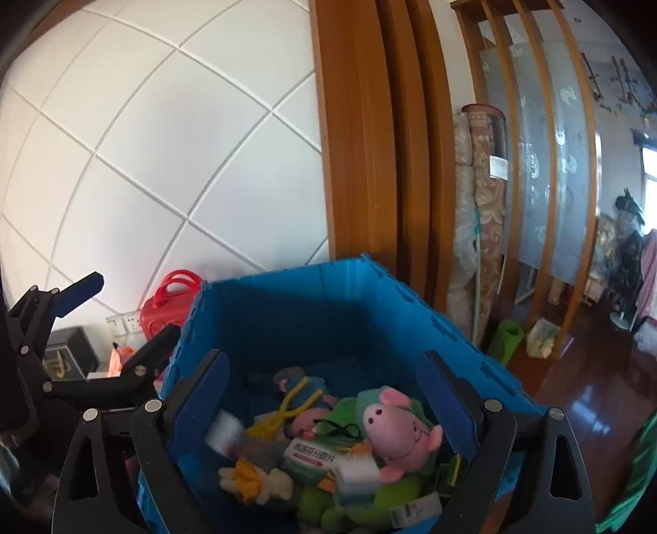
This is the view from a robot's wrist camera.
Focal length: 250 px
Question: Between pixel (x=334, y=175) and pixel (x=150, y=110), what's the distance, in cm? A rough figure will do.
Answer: Straight-line distance, pixel (x=334, y=175) to pixel (x=150, y=110): 62 cm.

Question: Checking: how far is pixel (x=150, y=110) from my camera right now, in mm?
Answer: Measured from the camera, pixel (x=150, y=110) is 495 mm away.

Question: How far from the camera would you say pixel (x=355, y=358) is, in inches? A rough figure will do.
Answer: The z-distance from the camera to pixel (x=355, y=358) is 27 in.

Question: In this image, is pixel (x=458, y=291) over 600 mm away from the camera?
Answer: Yes.

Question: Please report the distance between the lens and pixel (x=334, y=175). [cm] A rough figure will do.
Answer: Seen from the camera, pixel (x=334, y=175) lies at a depth of 68 cm.

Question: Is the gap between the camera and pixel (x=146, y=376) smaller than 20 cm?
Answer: Yes.

